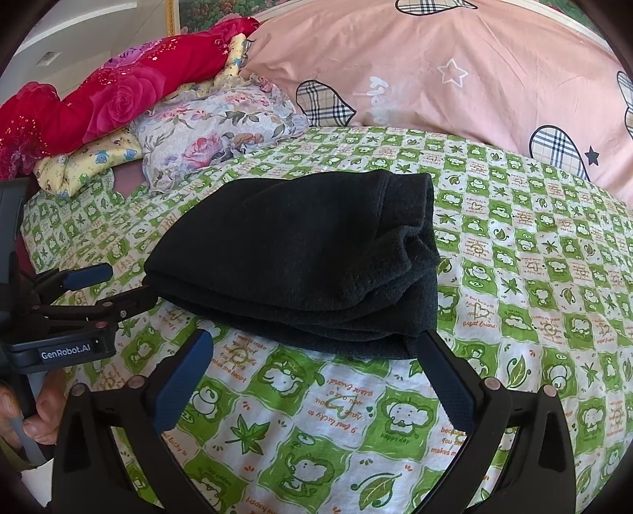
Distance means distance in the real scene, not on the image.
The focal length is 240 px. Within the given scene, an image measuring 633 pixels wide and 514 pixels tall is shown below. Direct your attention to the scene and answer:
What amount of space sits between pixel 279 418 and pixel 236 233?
0.426 ft

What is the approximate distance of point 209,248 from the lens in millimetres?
170

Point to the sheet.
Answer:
(533, 276)

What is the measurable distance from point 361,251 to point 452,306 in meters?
0.093

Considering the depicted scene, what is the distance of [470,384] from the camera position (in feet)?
0.209

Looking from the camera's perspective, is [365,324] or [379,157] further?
[379,157]

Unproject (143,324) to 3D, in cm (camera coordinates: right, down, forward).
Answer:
(-15.1, 5.6, 17.3)

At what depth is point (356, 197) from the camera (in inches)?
6.34

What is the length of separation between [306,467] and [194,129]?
56.9 cm

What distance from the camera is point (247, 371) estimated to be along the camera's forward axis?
0.475 ft

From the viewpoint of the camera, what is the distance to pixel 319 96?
459 millimetres

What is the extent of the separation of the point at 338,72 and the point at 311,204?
16.59 inches

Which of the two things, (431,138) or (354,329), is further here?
(431,138)

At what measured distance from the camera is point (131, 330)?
0.545 feet

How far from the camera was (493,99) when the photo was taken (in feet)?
0.904

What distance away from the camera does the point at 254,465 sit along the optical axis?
0.096m

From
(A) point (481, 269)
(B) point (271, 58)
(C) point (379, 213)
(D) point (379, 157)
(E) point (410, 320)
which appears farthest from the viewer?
(B) point (271, 58)

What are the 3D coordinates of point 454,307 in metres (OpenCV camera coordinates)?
(0.106, 0.035, 0.161)
